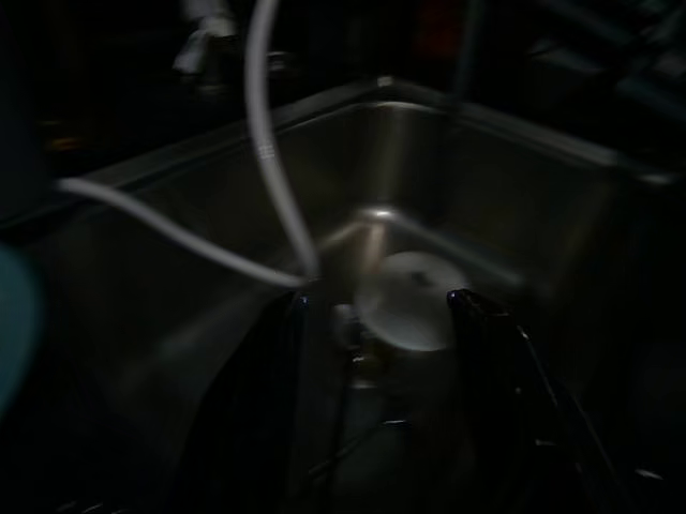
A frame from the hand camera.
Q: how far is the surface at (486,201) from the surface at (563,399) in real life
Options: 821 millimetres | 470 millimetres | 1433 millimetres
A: 470 millimetres
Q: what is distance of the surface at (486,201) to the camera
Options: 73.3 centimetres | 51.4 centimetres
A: 51.4 centimetres
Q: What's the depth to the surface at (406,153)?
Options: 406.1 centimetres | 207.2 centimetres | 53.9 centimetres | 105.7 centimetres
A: 53.9 centimetres
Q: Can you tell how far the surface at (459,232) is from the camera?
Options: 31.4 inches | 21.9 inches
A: 21.9 inches
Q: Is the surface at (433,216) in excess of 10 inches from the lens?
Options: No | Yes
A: Yes
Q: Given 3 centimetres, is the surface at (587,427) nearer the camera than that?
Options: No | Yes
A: No
